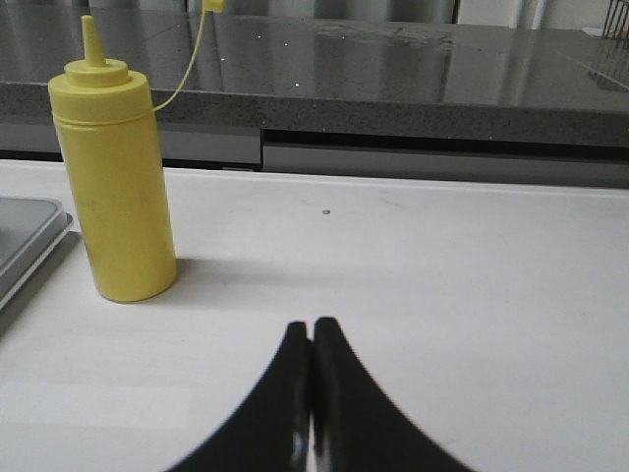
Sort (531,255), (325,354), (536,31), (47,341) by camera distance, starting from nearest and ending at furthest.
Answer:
(325,354) → (47,341) → (531,255) → (536,31)

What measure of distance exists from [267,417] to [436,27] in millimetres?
1056

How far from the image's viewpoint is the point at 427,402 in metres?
0.302

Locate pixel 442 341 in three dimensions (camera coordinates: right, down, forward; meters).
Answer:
(0.094, 0.084, 0.349)

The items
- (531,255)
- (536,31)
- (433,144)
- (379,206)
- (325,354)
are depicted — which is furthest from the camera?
(536,31)

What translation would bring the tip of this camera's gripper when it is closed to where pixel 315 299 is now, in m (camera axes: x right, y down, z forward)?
(0.001, 0.027, 0.269)

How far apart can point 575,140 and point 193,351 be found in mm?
461

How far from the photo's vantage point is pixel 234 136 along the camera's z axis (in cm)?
57.9

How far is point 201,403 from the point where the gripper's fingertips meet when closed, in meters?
0.208

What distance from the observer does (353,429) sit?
7.1 centimetres

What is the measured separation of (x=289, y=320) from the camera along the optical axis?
0.364 metres

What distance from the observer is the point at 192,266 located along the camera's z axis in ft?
1.363

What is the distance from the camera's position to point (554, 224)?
0.498m

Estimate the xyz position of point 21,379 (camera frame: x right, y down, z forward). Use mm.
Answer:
(-183, 97, 308)

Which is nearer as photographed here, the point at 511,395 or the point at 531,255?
the point at 511,395

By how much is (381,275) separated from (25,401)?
0.270 metres

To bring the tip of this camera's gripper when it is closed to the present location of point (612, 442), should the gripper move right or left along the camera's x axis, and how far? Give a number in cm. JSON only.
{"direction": "right", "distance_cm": 17.2}

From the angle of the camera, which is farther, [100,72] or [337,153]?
[337,153]

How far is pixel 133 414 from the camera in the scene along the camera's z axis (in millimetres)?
289

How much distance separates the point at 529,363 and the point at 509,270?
4.36 inches

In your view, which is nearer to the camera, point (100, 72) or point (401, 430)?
point (401, 430)

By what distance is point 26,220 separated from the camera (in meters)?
0.401

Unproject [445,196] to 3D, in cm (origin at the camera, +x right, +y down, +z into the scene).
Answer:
(15.1, -3.2, 54.6)

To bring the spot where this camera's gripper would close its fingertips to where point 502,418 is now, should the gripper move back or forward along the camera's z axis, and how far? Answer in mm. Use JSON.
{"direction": "forward", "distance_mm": 178}

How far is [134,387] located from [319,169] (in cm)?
35.6

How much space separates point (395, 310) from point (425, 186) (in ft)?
0.755

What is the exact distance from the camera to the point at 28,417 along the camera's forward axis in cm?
28.5
